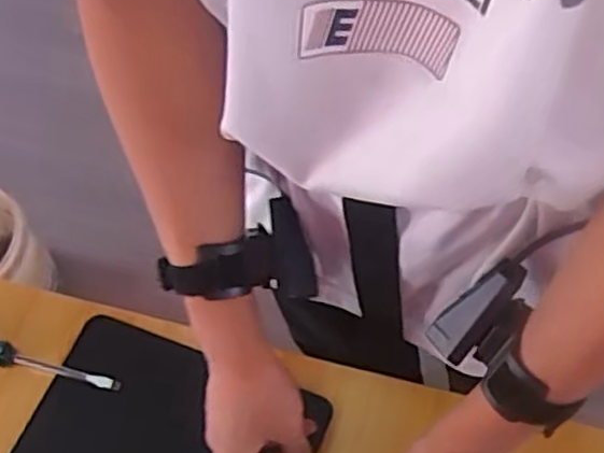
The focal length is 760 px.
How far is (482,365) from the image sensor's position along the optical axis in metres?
0.476

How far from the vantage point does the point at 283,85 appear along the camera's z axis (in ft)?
1.086

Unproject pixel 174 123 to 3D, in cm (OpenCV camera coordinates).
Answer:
(-7.3, -5.9, 45.1)

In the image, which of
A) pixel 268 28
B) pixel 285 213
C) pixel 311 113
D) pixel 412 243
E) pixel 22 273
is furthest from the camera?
pixel 22 273

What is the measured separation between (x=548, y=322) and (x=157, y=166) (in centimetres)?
24.4

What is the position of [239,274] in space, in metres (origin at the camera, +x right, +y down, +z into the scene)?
(-0.040, 0.032, 0.491)

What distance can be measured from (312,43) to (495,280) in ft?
0.661

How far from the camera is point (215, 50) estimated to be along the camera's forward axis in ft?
1.489

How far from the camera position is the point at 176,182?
462mm

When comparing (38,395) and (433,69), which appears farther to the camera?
(38,395)

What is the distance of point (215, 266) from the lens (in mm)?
482

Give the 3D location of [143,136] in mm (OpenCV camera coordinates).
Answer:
(-90, -51, 449)

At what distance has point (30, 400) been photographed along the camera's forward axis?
650 millimetres

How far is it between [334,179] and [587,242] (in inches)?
5.49

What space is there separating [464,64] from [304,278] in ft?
0.812

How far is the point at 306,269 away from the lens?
51.7 cm

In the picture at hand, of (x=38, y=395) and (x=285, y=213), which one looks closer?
(x=285, y=213)

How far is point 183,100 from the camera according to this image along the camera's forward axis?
1.477 feet

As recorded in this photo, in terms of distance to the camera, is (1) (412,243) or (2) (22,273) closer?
(1) (412,243)

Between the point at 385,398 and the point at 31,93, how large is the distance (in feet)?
5.734

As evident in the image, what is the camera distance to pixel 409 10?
1.001 ft

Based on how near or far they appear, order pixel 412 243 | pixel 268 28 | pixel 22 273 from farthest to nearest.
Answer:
1. pixel 22 273
2. pixel 412 243
3. pixel 268 28

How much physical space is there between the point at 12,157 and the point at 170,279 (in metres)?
1.702
